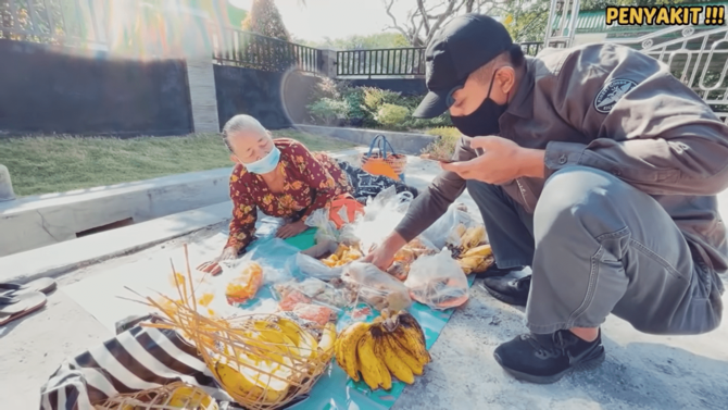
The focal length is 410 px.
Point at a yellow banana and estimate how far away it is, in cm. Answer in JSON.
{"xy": [372, 364], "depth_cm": 92.4}
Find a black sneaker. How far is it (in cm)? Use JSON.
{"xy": [549, 356], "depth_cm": 94.0}
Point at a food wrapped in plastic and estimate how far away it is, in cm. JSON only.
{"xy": [311, 293], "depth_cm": 127.8}
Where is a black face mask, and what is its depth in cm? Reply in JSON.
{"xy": [481, 117], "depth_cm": 105.1}
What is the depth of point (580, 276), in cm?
80.7
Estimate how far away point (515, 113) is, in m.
0.995
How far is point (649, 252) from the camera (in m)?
0.796
